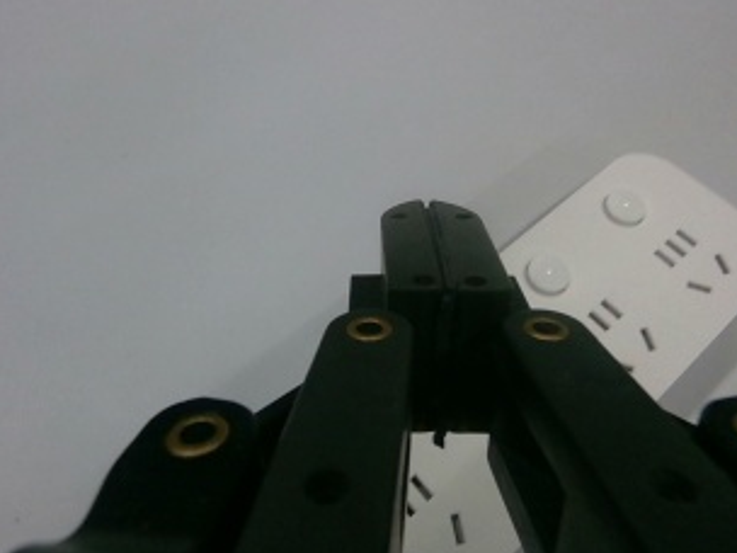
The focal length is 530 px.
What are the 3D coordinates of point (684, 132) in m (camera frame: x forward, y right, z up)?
(0.245, 0.152, 0.069)

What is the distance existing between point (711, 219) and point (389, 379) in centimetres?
17.3

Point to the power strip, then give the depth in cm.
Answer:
(653,272), 17.7 cm

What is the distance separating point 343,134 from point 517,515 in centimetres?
21.2

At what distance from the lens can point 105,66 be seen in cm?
29.1

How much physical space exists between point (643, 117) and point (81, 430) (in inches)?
10.99

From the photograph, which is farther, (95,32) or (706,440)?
(95,32)

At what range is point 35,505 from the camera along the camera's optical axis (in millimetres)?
183

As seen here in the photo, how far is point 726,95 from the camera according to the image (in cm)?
25.4

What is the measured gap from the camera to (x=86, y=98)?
28.0 cm

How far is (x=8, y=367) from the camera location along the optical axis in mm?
208

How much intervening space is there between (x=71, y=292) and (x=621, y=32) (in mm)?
303

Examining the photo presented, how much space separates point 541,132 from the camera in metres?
0.250

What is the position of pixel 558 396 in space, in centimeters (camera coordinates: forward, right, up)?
(6.4, 2.3, -1.5)

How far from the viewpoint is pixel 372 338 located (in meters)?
0.077

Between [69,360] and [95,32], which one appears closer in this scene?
[69,360]

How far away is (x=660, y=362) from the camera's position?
0.531 ft

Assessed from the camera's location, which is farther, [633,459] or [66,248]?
[66,248]
